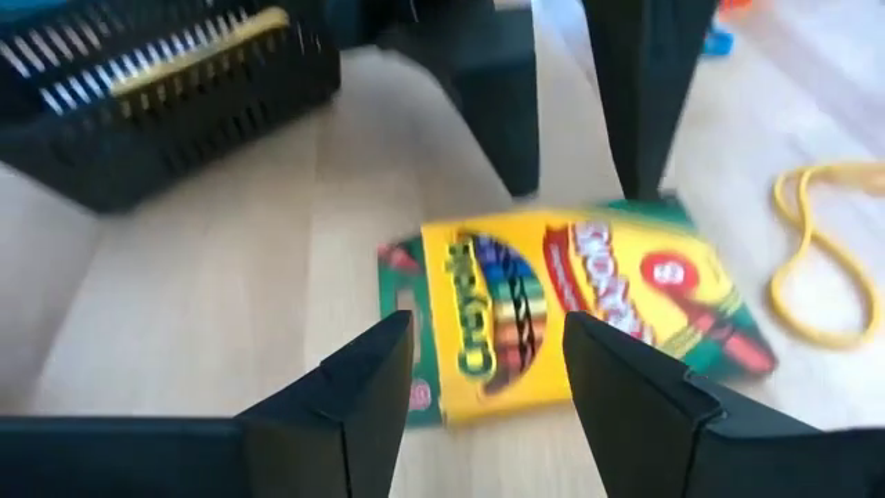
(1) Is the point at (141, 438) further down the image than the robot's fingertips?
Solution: yes
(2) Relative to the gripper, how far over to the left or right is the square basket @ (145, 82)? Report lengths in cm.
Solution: left: 13.0
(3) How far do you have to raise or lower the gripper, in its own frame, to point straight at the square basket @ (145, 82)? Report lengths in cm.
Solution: up: 5.9
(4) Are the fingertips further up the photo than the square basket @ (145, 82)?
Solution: no
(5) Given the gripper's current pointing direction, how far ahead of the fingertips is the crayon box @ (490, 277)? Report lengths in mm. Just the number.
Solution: 44
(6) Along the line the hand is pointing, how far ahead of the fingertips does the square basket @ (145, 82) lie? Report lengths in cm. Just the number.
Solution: 9.2
